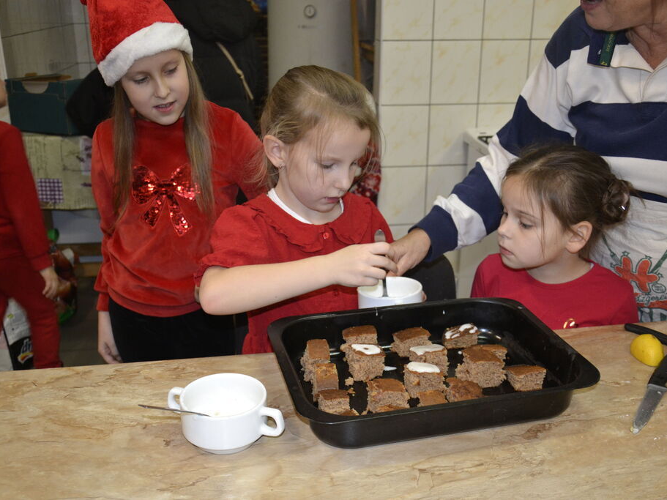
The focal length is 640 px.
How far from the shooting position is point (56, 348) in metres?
2.56

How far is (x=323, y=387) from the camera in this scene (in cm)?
104

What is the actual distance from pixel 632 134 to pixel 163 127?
1.19 meters

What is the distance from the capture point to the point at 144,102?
163 cm

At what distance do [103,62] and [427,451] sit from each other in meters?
1.28

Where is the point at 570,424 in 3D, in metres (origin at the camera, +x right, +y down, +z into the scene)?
(0.37, 0.27, 0.99)

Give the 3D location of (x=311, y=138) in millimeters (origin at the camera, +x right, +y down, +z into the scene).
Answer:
(-46, -236, 1345)

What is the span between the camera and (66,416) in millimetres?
1019

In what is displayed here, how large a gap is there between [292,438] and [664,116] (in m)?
1.04

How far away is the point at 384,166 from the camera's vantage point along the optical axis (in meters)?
3.17

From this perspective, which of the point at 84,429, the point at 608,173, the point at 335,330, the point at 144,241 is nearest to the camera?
the point at 84,429

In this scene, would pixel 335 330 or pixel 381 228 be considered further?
pixel 381 228

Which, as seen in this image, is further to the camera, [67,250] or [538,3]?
[67,250]

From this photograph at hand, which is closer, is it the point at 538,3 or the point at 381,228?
the point at 381,228

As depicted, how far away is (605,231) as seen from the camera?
1558mm

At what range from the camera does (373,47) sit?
3.20m

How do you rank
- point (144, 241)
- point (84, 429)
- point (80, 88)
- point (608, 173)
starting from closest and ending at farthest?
point (84, 429), point (608, 173), point (144, 241), point (80, 88)

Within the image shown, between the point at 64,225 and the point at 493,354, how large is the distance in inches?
134

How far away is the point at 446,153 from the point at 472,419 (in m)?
2.37

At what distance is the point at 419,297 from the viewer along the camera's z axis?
1333 mm

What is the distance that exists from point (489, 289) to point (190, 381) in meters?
0.94

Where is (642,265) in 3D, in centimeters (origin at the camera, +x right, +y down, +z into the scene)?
(74, 4, 152)

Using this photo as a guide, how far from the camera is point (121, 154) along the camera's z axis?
1.70 metres
